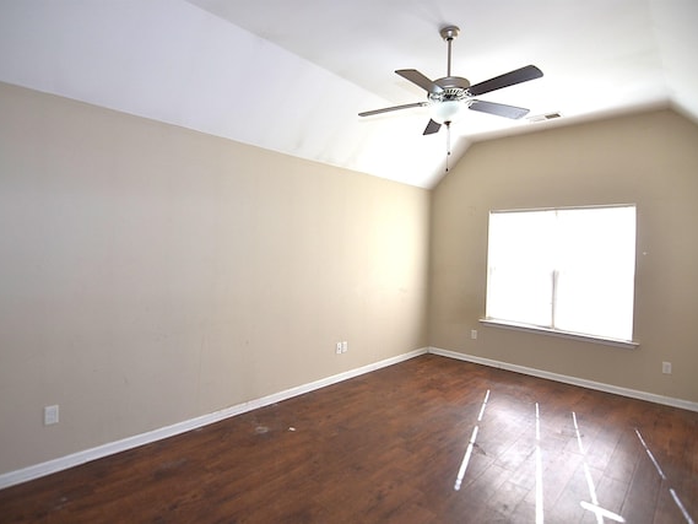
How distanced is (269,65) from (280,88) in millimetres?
237

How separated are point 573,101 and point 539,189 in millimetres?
1198

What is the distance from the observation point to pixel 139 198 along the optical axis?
2.76 m

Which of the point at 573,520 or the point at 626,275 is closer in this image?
the point at 573,520

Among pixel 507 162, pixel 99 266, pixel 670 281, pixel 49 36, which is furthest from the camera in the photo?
pixel 507 162

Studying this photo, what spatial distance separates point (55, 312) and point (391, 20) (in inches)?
115

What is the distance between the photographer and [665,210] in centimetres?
399

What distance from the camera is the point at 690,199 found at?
3.87 meters

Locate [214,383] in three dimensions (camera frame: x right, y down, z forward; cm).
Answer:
(-117, 105, 322)

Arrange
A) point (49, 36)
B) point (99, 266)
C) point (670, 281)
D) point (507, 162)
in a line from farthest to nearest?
point (507, 162)
point (670, 281)
point (99, 266)
point (49, 36)

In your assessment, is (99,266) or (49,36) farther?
(99,266)

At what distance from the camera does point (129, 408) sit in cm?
275

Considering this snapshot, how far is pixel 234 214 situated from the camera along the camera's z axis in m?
3.34

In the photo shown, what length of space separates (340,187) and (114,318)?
2.63 m

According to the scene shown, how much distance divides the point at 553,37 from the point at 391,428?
325 centimetres

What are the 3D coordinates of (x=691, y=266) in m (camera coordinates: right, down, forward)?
(3.41, 0.05, 3.85)

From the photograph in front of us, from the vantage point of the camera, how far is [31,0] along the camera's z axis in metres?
1.99

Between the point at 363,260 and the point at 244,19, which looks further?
the point at 363,260

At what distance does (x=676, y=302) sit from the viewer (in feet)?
12.9

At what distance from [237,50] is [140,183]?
3.97 ft

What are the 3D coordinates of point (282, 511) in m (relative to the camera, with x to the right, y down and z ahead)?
(-0.38, 1.43, 2.15)

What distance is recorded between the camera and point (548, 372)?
4689mm

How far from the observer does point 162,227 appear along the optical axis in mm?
2887
